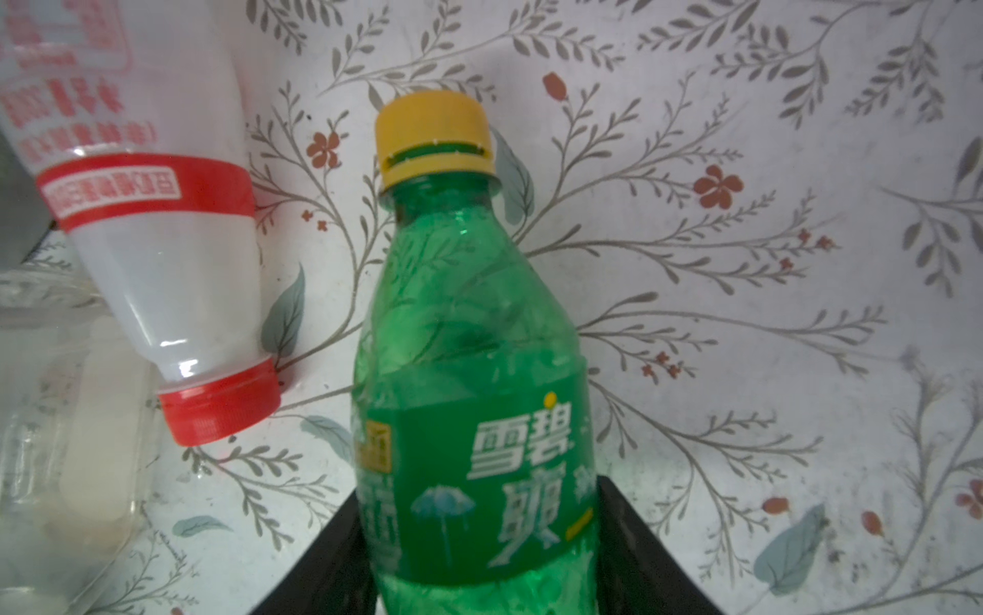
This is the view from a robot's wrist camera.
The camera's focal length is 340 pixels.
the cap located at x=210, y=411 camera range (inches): 4.0
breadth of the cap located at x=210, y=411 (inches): 0.6
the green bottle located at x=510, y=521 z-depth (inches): 2.4
